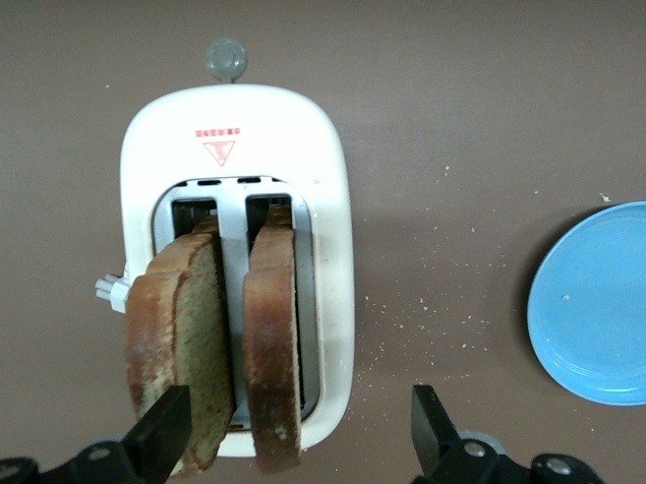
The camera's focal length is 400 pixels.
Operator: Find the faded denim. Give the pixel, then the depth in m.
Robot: No faded denim in view, so I can't say.
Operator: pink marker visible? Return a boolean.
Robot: false
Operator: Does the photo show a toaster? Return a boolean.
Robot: true
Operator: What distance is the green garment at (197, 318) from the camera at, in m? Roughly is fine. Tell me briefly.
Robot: This photo doesn't show any green garment.
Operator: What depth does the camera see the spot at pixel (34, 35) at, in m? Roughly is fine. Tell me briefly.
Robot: The distance between the lens and the spot at pixel (34, 35) is 0.35 metres.
